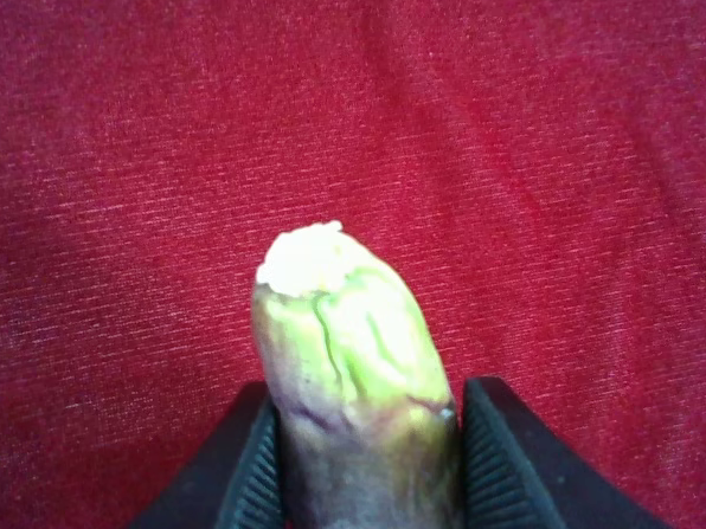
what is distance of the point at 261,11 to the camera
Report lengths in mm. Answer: Roughly 208 millimeters.
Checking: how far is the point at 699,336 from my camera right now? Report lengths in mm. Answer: It's about 221 millimeters away.
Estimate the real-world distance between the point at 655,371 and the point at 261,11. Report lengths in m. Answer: My estimate is 0.156 meters.
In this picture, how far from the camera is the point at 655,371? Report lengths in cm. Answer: 21.7 centimeters.
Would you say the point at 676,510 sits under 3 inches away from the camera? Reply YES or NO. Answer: NO
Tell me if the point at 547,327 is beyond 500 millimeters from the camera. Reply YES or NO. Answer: NO
